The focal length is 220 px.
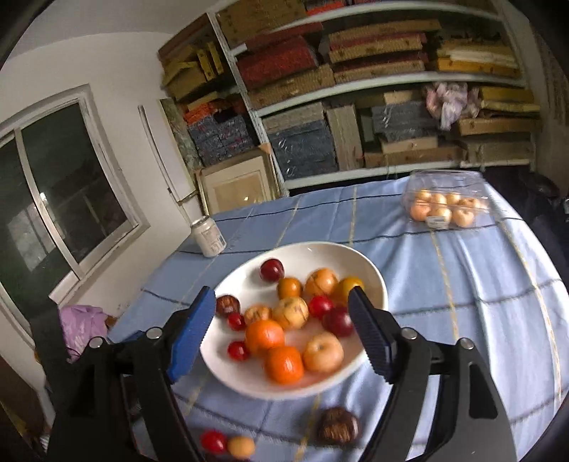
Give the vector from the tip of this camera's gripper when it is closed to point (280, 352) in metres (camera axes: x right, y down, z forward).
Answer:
(-0.002, 0.080, 0.063)

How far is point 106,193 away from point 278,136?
3.975ft

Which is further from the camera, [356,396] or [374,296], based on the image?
[374,296]

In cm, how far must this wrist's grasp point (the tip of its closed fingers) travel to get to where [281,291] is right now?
16.8

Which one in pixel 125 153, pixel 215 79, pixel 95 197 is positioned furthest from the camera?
pixel 215 79

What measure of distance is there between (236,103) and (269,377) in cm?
173.6

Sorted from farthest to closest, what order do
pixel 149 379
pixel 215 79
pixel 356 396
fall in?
pixel 215 79, pixel 356 396, pixel 149 379

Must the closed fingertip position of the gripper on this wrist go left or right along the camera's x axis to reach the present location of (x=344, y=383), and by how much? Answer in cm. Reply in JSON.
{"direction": "right", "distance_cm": 6.7}

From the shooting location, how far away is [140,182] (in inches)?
48.13

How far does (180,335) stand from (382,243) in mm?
352

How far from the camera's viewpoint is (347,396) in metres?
0.172

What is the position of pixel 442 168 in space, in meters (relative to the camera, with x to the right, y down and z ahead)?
(0.943, -0.382, 0.982)

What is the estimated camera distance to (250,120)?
1.334 metres

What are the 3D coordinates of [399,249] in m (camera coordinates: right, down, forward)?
(0.194, 0.025, 0.320)

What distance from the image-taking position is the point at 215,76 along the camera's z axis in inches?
47.37

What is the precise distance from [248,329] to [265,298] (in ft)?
0.330

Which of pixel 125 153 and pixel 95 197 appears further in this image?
pixel 125 153

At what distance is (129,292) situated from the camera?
42.83 inches

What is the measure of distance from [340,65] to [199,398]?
1.427 m

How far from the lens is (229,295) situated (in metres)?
0.323

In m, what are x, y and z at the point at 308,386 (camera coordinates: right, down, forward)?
(0.026, 0.147, 0.173)

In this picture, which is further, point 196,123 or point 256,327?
point 196,123

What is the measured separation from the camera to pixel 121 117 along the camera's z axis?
1035mm

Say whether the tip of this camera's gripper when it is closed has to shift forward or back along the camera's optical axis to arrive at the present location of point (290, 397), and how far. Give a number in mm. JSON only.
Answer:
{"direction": "forward", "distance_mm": 35}

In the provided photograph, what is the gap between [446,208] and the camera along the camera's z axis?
31.0 cm

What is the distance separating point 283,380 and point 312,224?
0.360m

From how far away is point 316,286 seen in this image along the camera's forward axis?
274 mm
